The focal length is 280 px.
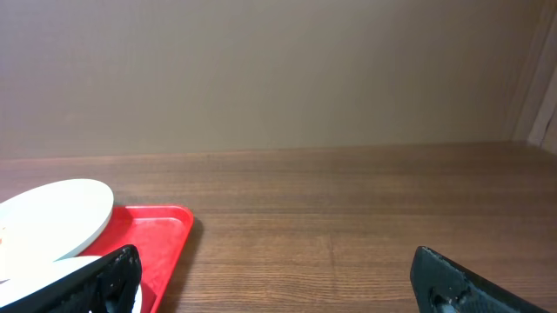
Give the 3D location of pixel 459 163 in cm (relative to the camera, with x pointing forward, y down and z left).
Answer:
(52.5, 1.6, -34.5)

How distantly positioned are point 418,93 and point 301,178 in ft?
0.990

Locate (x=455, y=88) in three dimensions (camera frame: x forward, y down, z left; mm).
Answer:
(563, -135, -361)

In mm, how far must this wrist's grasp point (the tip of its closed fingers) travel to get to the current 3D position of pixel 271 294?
226

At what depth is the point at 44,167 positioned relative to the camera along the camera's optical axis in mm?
596

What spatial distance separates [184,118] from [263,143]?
0.579ft

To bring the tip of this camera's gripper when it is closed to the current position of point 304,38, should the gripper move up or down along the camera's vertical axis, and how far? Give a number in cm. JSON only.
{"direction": "up", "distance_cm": 25.4}

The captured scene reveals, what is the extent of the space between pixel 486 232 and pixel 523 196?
0.133 m

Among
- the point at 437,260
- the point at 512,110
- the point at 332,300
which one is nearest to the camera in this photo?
the point at 437,260

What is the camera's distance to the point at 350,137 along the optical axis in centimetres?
61.2

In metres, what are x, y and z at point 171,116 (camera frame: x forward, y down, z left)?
(0.596, -0.083, 0.220)

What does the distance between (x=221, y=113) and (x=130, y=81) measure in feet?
0.630

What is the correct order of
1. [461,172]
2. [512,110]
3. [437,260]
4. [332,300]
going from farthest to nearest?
[512,110]
[461,172]
[332,300]
[437,260]

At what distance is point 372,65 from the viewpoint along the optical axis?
547 mm

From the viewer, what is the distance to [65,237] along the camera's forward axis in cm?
38.0

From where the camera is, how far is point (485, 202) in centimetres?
41.7

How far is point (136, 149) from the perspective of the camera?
631 mm

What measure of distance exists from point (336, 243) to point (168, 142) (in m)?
0.434

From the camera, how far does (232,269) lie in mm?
325

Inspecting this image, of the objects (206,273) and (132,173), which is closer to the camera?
(206,273)

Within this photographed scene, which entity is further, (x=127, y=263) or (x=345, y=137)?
(x=345, y=137)

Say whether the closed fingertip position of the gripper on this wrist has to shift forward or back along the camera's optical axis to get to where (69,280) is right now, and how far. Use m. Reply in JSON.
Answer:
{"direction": "back", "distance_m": 0.028}

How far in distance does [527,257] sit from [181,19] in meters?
0.621

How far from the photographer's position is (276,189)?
18.64 inches

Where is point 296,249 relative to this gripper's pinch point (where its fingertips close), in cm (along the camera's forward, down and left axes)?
(25.4, 8.2, -2.5)

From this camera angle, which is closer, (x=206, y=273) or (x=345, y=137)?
(x=206, y=273)

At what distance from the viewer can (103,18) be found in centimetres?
51.6
